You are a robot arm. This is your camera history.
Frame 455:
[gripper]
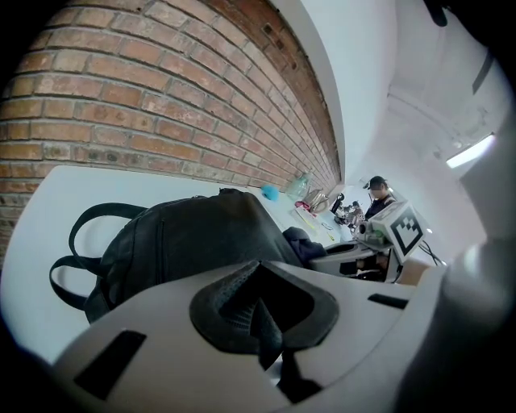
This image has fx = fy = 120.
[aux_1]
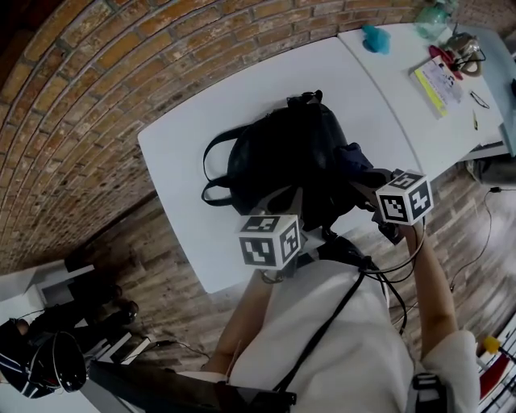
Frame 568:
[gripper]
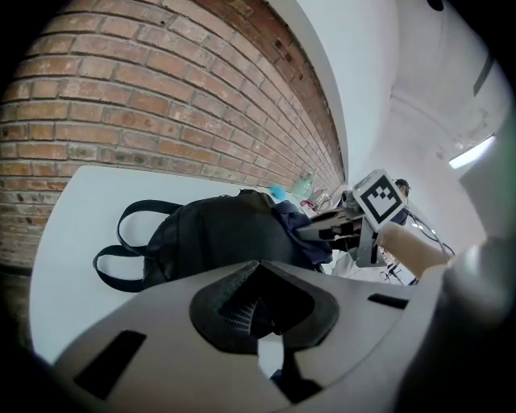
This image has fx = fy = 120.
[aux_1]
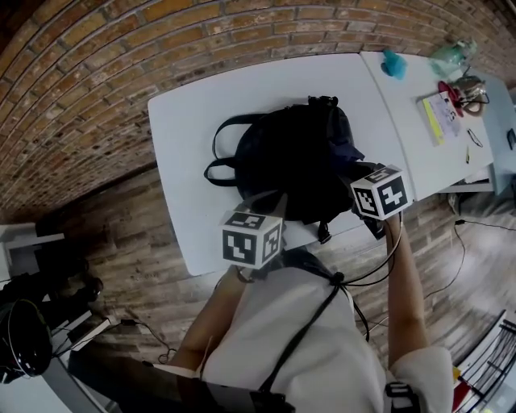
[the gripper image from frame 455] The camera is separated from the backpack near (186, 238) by 6.1 in.
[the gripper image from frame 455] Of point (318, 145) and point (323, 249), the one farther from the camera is point (318, 145).
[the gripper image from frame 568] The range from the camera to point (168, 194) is 12.5 in.
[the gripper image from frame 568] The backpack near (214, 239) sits 8.1 in from the camera.
